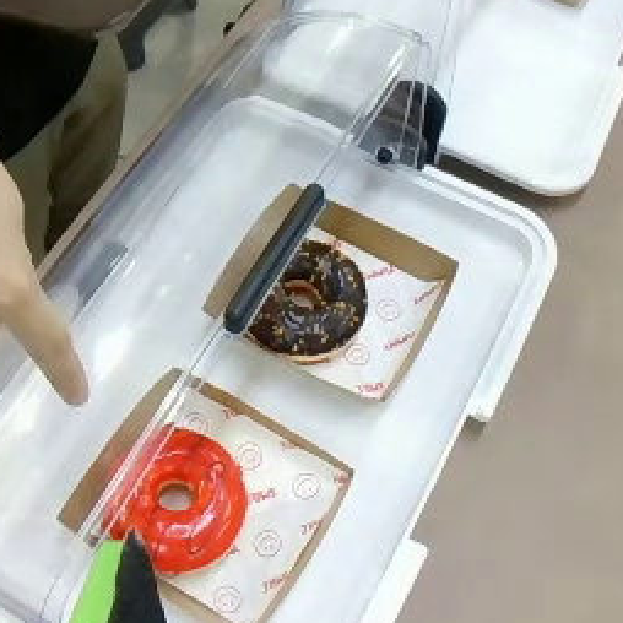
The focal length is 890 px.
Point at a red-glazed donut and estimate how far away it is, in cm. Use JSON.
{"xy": [185, 540], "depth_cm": 54.2}
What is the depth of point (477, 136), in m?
0.81
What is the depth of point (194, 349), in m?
0.64
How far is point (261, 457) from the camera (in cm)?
58.9
